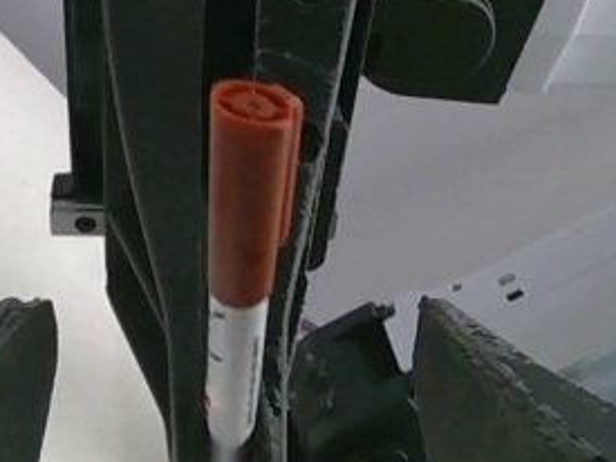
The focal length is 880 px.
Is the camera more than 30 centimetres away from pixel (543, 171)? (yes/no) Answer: yes
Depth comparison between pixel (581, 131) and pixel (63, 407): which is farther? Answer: pixel (581, 131)
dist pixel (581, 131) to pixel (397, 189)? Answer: 16 centimetres
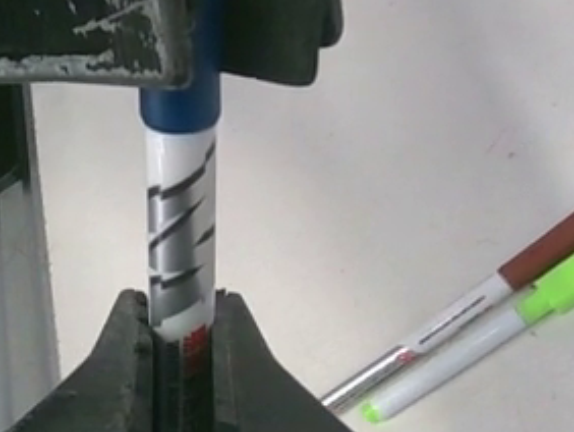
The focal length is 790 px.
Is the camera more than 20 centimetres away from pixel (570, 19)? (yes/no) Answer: yes
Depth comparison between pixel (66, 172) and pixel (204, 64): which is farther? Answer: pixel (66, 172)
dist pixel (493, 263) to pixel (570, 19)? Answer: 11 centimetres
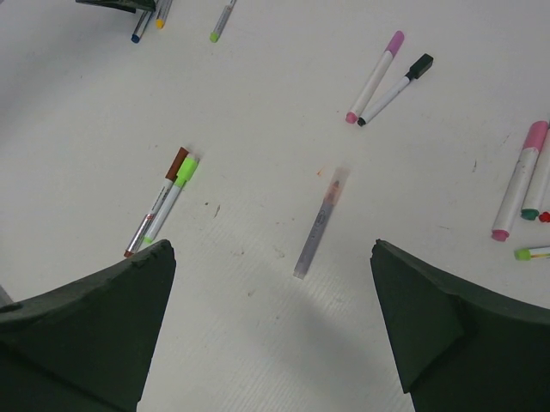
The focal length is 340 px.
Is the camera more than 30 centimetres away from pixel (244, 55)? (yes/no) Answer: yes
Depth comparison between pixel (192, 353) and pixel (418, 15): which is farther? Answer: pixel (418, 15)
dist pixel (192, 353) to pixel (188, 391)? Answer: 3 centimetres
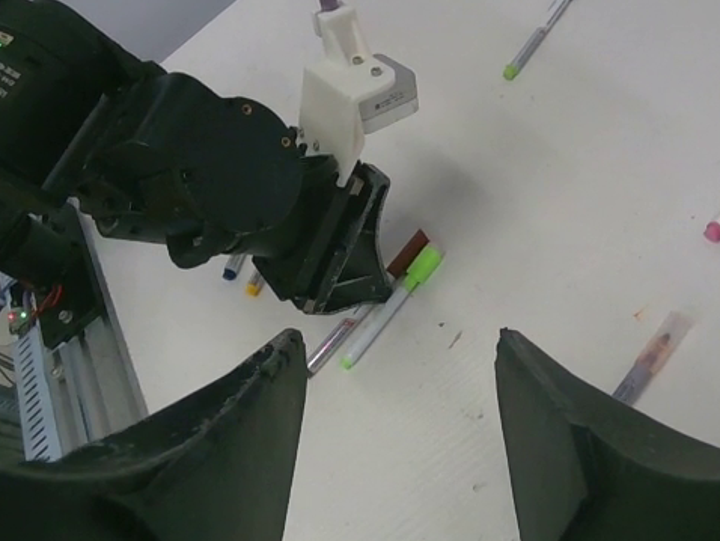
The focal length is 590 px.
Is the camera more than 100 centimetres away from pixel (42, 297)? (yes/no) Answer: no
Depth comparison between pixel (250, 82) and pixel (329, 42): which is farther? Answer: pixel (250, 82)
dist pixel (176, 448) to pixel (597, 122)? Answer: 43 centimetres
